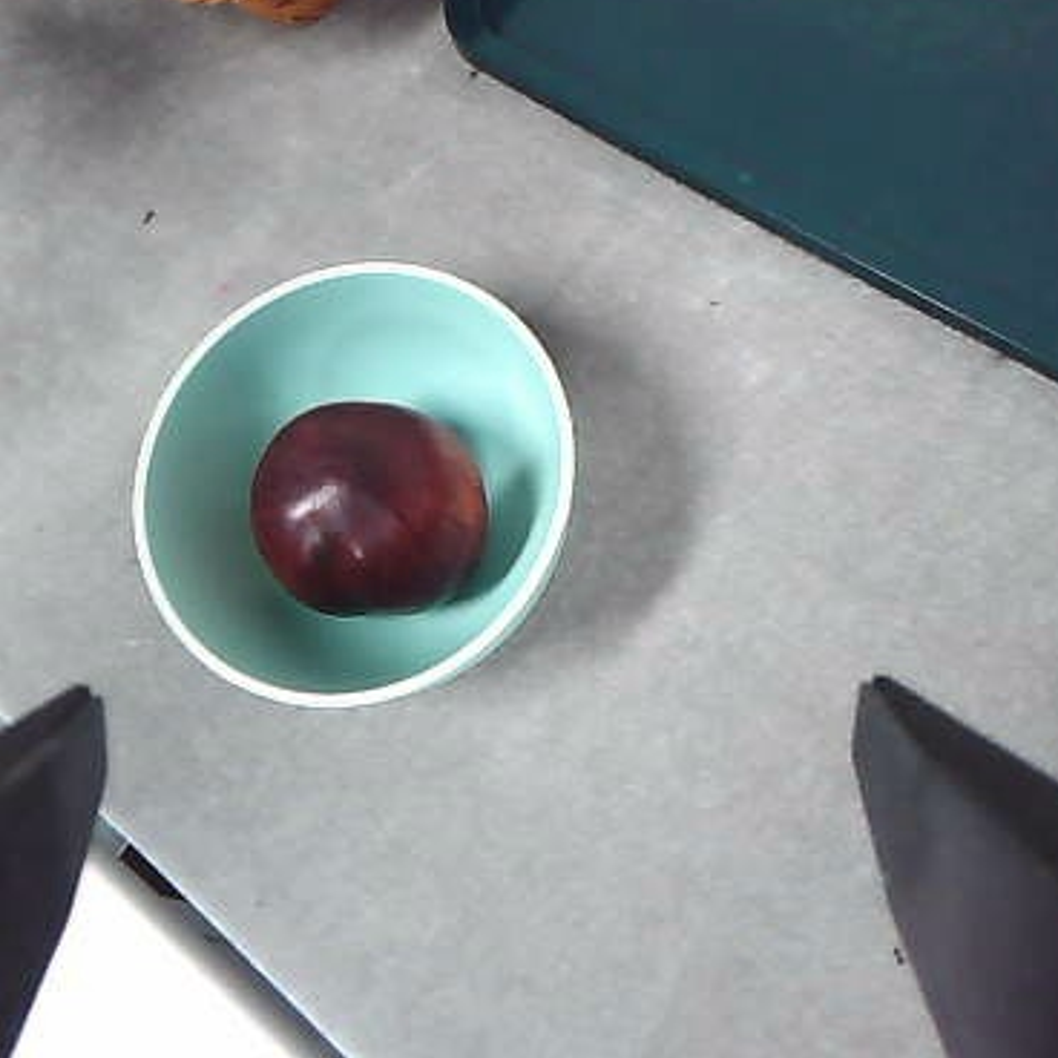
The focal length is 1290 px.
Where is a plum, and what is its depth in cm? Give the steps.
Location: (366, 507)
Opposite edges: (251, 508), (487, 508)
Size in pixels = 487 - 251 = 236 px
True size ~ 6.4 cm
Depth = focal length * true size / size in pixels = 1290 * 6.4 / 236 = 35.0 cm
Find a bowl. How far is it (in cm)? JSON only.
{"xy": [403, 337], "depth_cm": 37.6}
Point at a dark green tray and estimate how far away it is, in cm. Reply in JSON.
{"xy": [918, 47], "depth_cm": 39.1}
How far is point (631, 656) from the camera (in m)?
0.356
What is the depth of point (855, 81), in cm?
39.3
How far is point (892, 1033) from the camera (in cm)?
31.0
